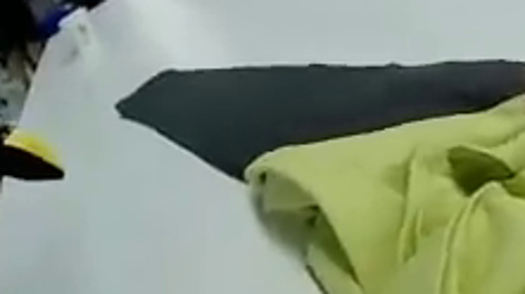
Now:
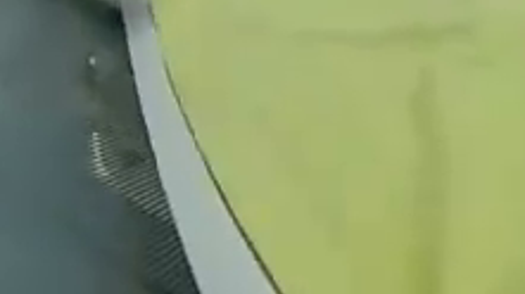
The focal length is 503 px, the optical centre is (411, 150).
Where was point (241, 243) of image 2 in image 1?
out of view
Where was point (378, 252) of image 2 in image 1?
out of view
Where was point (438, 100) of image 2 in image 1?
out of view
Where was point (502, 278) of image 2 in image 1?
out of view
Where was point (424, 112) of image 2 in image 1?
out of view
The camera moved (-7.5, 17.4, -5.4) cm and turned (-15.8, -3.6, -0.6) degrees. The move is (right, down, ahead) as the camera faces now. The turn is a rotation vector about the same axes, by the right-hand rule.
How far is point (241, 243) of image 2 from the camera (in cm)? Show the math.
Same point in image 1: out of view, so can't triangulate
Depth: about 18.0 cm
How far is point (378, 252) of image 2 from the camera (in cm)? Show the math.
Same point in image 1: out of view, so can't triangulate
Depth: about 16.0 cm
